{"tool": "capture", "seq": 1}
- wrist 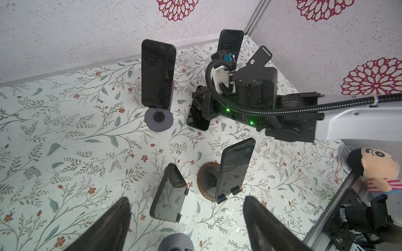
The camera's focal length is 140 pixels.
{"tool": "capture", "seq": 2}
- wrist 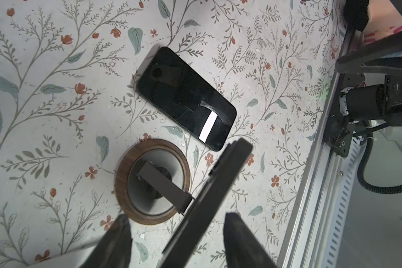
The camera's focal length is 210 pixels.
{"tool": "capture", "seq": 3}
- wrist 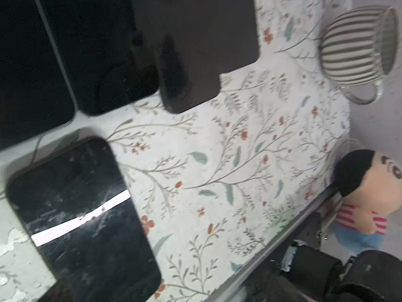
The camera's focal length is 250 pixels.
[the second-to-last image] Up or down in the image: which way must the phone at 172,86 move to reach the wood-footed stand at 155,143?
Down

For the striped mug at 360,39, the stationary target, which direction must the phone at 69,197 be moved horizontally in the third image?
Right

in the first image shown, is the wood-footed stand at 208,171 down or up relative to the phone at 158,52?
Down

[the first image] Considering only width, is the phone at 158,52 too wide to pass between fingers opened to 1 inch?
Yes

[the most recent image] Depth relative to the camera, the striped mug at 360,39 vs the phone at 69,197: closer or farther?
Farther

